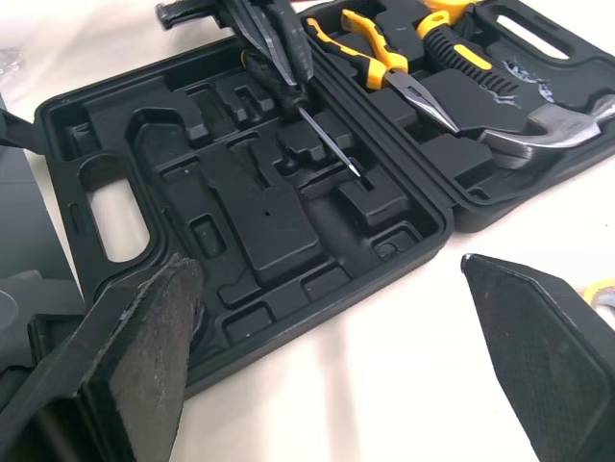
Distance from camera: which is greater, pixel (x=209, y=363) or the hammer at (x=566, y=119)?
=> hammer at (x=566, y=119)
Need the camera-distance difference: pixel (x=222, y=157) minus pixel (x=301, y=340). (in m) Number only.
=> 0.048
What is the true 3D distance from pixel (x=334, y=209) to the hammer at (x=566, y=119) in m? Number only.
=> 0.161
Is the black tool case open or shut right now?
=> The tool case is open, laid out flat on the white surface.
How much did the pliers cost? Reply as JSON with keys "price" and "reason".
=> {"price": null, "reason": "can't tell the price from a photo"}
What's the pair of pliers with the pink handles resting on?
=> The handles are yellow and black, not pink; they're resting in the case.
